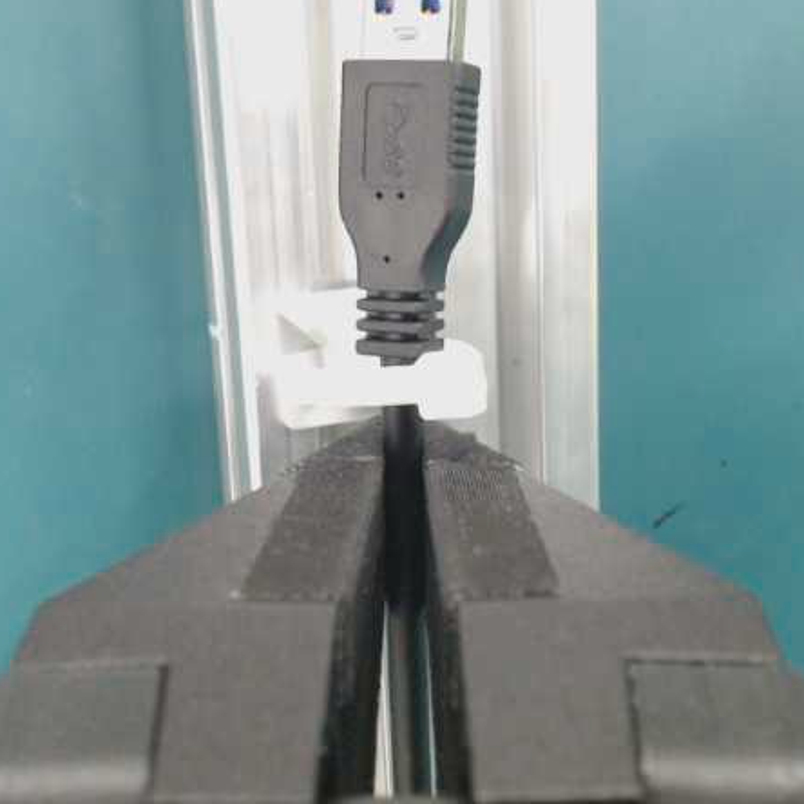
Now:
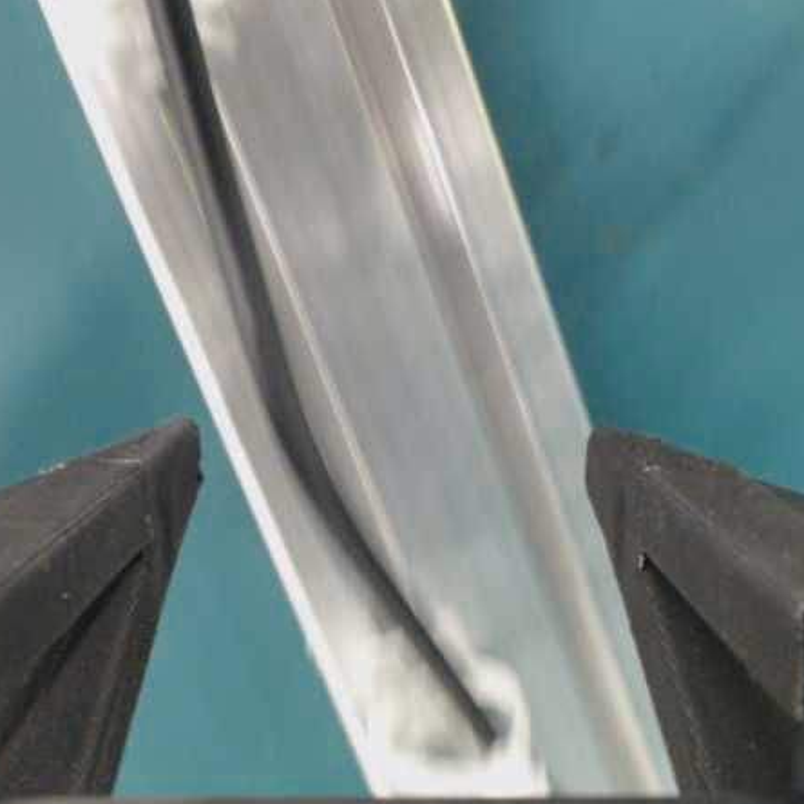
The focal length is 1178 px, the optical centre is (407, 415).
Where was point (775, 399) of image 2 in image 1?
hidden
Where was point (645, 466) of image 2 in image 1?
on the gripper
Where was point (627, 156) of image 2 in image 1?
[682, 539]
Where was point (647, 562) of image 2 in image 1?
on the gripper
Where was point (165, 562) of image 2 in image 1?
on the gripper
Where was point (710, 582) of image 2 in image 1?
on the gripper
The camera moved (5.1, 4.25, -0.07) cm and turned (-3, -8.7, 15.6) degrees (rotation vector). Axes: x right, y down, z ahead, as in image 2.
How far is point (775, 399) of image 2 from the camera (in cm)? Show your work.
In image 1: hidden, so can't triangulate
Estimated depth ≈ 24.6 cm
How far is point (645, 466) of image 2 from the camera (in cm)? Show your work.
In image 1: it moves with the camera, so can't triangulate
Estimated depth ≈ 13.1 cm
